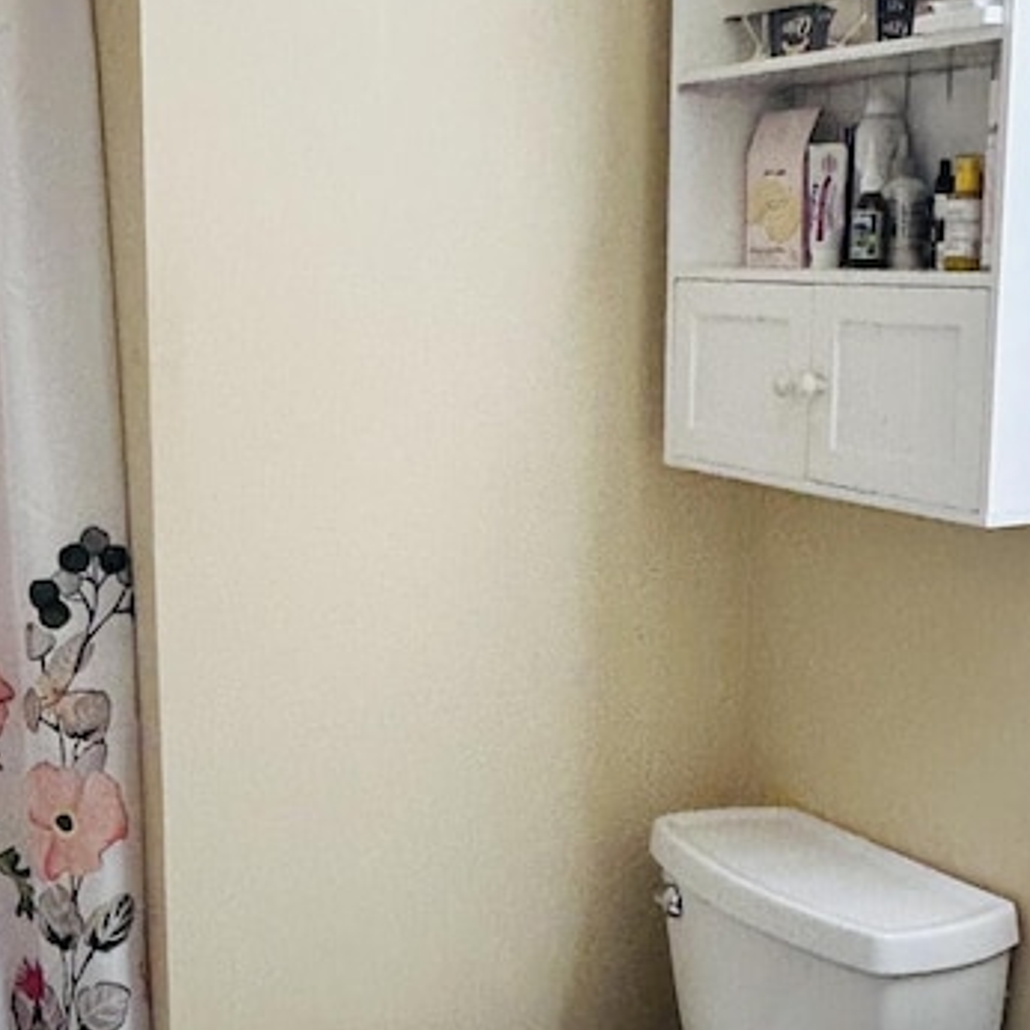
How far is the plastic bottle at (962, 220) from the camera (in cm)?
171.7
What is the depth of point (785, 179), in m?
2.02
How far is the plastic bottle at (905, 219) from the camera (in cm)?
182.8
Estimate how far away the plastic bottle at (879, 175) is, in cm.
185.8
